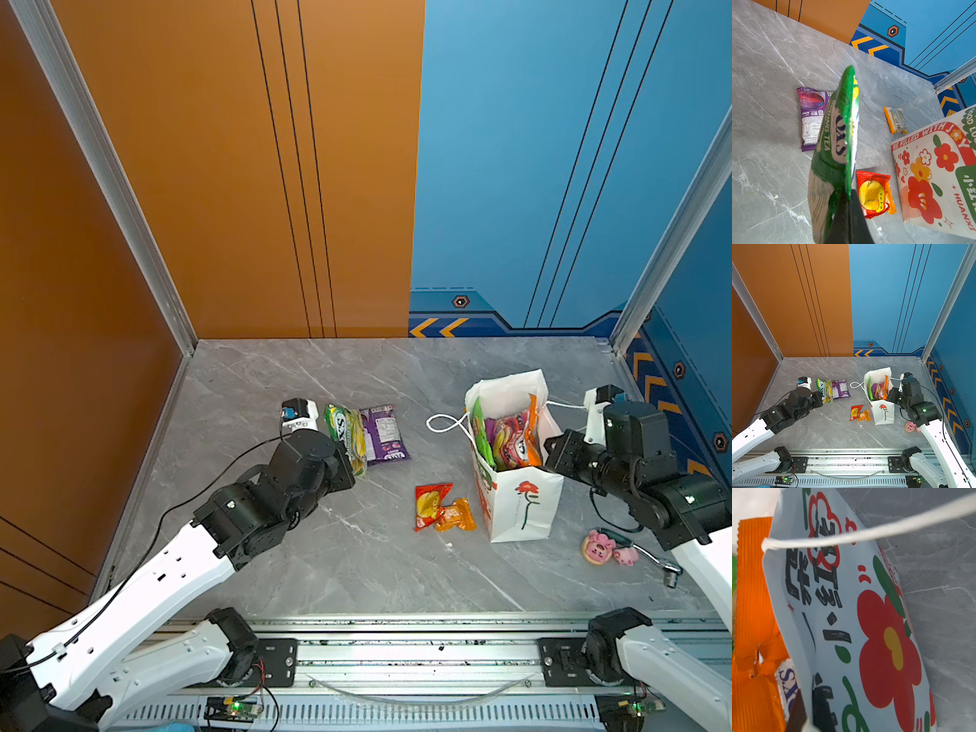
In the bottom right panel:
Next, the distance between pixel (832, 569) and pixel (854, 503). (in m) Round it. 0.31 m.
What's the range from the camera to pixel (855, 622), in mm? 137 mm.
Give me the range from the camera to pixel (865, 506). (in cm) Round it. 38 cm.
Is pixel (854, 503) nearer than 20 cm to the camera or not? No.
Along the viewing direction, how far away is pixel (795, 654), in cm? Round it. 8 cm.
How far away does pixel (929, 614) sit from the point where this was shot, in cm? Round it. 32 cm.
